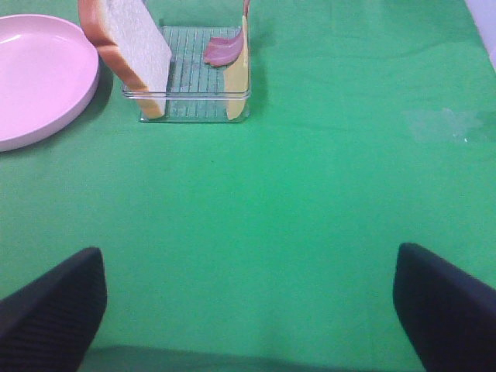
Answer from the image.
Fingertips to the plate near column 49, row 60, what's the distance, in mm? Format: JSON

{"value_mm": 433}

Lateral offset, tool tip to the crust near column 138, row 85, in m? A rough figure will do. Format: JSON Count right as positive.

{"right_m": -0.10}

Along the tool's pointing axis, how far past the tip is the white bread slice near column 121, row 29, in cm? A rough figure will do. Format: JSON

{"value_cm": 29}

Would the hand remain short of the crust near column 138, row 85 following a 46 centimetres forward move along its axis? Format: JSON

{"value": false}

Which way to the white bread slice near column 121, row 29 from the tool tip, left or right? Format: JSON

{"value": "left"}

